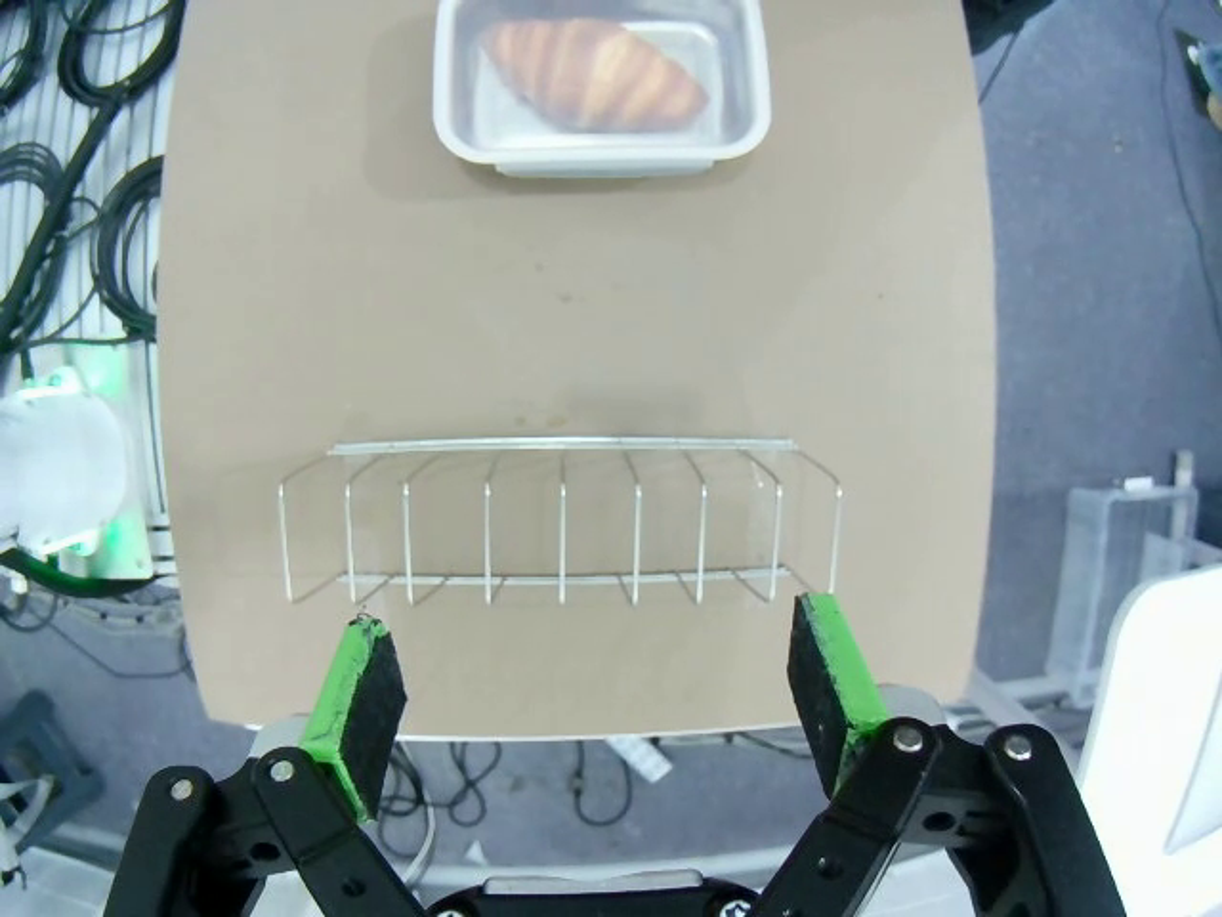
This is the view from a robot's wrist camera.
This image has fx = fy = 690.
Q1. Looking at the picture, what's the actual width of the rack located at <631, 514>?
a) 0.07 meters b) 0.11 meters c) 0.05 meters d) 0.03 meters
A1. b)

Q2. Give me the range from the camera to the container located at <524, 113>.
a) 0.43 meters b) 0.27 meters
A2. a)

Q3. Quick one: depth of the croissant?
a) 0.42 meters b) 0.29 meters
A3. a)

